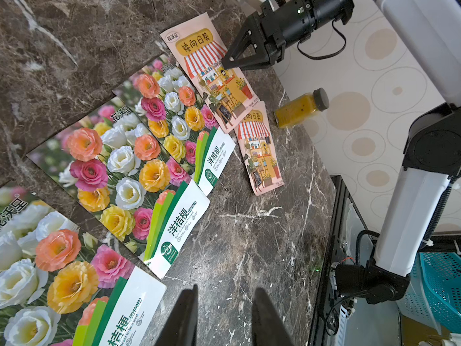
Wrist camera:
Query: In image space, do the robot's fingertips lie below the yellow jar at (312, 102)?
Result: Yes.
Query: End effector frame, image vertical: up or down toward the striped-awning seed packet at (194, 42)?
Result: up
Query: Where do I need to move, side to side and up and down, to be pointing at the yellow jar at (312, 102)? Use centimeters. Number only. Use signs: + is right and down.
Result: 18.3, -0.4
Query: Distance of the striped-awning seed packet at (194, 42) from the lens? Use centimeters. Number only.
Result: 37.4
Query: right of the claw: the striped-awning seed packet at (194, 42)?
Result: No.
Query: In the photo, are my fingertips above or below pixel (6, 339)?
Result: Above.
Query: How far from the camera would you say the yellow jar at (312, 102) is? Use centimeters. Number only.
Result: 45.1
